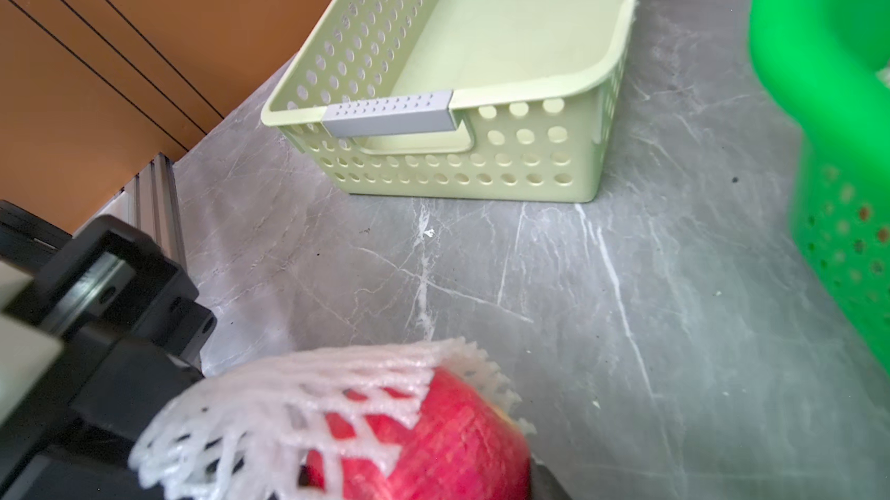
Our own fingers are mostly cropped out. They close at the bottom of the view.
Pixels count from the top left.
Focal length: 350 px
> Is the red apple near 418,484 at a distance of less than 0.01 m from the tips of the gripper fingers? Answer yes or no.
No
